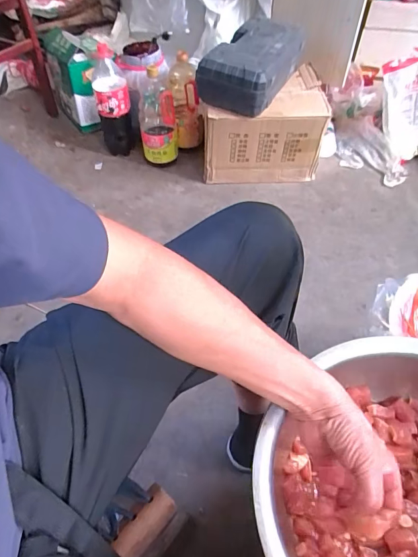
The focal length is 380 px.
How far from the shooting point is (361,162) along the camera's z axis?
1.22 metres

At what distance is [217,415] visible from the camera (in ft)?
2.46

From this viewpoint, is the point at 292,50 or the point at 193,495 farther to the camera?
the point at 292,50

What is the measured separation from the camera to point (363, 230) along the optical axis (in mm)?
1064

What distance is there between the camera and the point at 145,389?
14.78 inches

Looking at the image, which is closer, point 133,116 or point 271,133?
point 271,133

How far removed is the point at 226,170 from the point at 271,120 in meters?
0.20

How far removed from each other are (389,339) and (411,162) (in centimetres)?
99.5

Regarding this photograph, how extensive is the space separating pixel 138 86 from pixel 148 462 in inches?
41.04

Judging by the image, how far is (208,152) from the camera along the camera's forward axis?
3.562 feet

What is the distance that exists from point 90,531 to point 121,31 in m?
1.56

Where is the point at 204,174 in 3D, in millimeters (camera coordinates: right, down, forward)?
(-14, -312, 1165)

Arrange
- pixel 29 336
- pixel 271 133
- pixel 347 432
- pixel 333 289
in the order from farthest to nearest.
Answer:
pixel 271 133 → pixel 333 289 → pixel 29 336 → pixel 347 432

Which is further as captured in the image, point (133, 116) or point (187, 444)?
point (133, 116)

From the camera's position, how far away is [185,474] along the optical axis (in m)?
0.69

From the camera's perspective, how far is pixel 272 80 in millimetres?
957

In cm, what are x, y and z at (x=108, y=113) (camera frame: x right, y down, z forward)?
(-31.0, -50.5, 119.0)

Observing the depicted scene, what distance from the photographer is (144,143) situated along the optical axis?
118.3 cm

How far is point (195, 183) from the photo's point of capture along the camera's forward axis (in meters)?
1.18

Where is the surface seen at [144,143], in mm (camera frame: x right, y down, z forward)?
(-199, -411, 1183)

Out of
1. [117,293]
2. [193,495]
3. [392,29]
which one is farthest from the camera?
[392,29]

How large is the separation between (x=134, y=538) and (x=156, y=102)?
1117 mm

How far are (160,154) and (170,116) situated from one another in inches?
4.66
